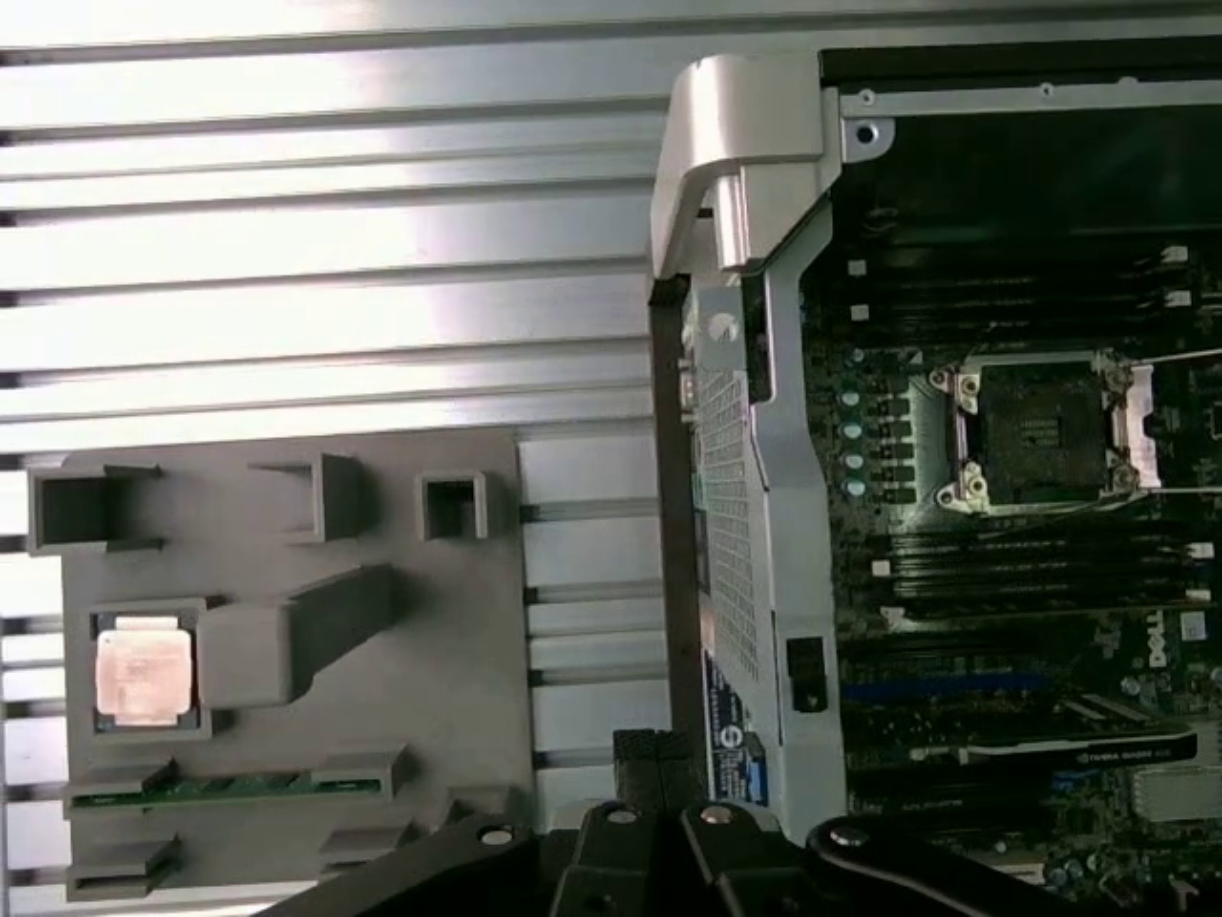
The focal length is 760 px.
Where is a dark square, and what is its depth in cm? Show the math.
Position in the image: (1041, 415)
Edge pixels: (1040, 366), (1045, 501)
Size in pixels = √((1045 − 1040)² + (501 − 366)²) = 135 px
Physical size ≈ 6.4 cm
Distance = focal length × physical size ÷ size in pixels = 760 × 6.4 ÷ 135 = 36.0 cm
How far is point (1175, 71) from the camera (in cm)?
20.5
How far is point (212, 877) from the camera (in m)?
0.35
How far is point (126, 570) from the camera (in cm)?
35.8
